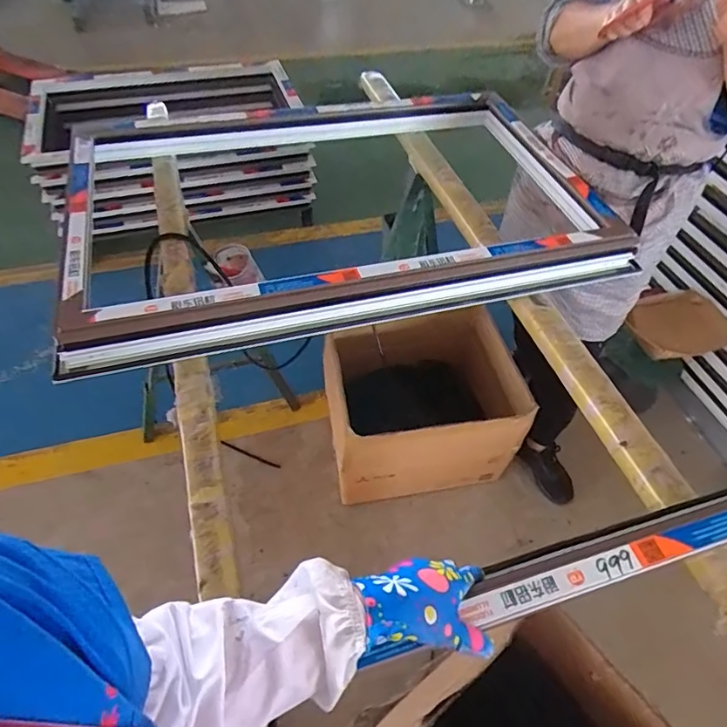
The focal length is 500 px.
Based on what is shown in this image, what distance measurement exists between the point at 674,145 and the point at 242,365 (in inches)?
46.17

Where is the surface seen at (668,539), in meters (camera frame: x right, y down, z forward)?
(0.330, 0.190, 0.536)

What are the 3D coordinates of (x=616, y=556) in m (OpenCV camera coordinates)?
(0.266, 0.203, 0.520)

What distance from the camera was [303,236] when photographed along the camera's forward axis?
2.371 metres

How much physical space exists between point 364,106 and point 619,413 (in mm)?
858

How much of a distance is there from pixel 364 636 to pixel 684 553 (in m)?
0.365

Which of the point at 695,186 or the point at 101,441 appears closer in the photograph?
the point at 695,186

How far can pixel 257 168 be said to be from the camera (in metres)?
2.036

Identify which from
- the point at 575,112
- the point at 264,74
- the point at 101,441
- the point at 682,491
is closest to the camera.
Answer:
the point at 682,491

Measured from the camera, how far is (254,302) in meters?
0.746

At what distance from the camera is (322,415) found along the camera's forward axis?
1732mm

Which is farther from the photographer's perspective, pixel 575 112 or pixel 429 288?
pixel 575 112

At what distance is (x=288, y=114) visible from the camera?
111.8 cm

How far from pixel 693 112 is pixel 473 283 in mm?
474

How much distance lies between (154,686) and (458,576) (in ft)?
0.891

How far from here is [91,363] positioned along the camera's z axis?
0.713m

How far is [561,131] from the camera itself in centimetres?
103.1

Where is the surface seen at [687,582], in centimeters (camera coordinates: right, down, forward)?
(89.8, 60.8, 137.5)

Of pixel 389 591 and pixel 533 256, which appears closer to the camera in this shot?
pixel 389 591

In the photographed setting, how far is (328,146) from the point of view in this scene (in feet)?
6.433

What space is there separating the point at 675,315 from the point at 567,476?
0.598 m

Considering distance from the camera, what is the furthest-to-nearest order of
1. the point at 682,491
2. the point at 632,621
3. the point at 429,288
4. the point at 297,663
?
1. the point at 632,621
2. the point at 429,288
3. the point at 682,491
4. the point at 297,663

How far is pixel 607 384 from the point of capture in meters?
0.765
